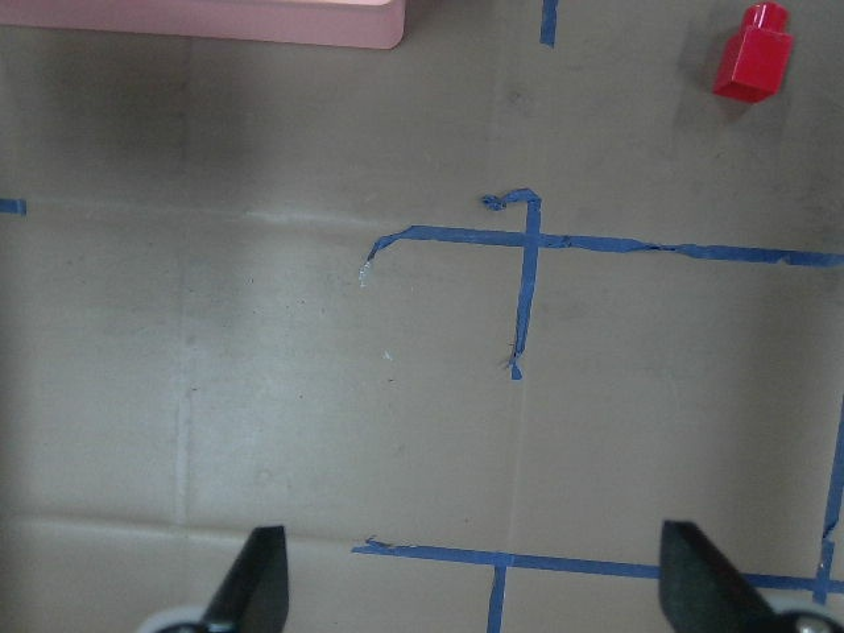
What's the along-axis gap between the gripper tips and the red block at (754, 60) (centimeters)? 25.0 centimeters forward.
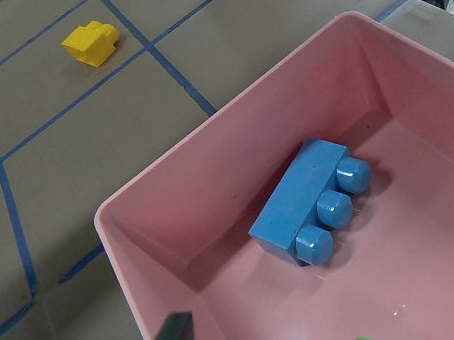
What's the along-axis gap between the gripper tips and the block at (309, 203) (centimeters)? 18.9 centimeters forward.
